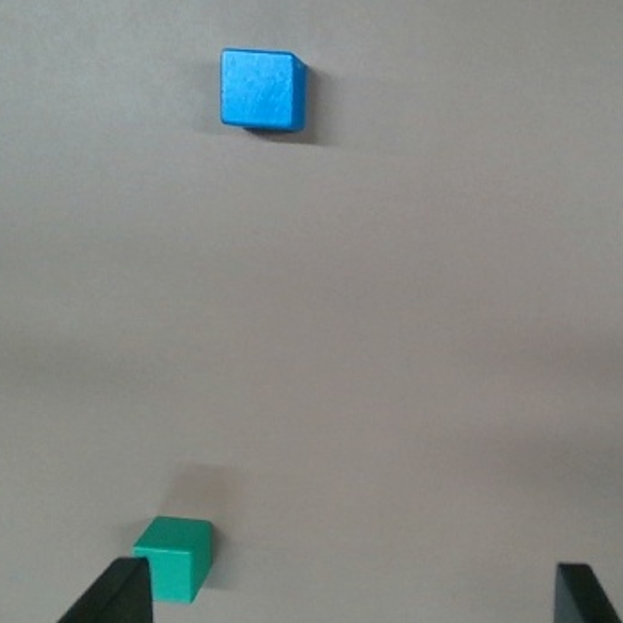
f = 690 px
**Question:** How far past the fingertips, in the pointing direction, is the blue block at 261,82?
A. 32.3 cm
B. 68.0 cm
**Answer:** A

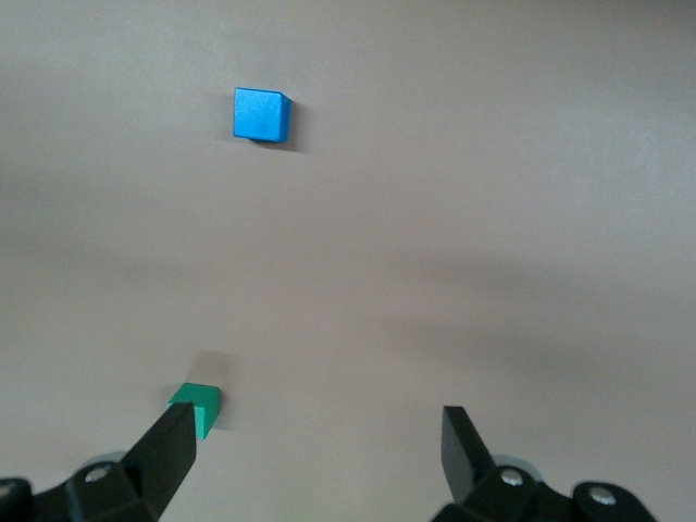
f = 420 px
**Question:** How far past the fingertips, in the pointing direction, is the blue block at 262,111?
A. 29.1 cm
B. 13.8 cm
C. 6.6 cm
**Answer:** A

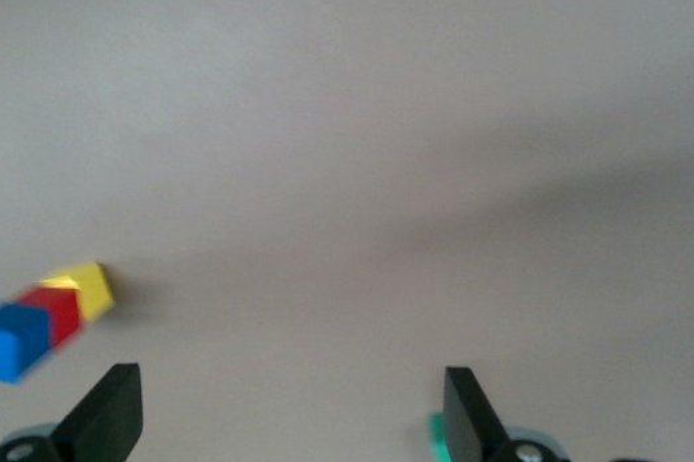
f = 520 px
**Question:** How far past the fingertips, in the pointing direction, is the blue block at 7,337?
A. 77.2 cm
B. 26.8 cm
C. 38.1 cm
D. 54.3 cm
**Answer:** B

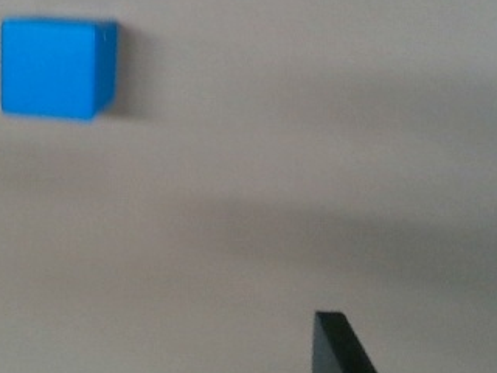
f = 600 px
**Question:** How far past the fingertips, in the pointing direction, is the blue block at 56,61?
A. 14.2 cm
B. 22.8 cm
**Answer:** A

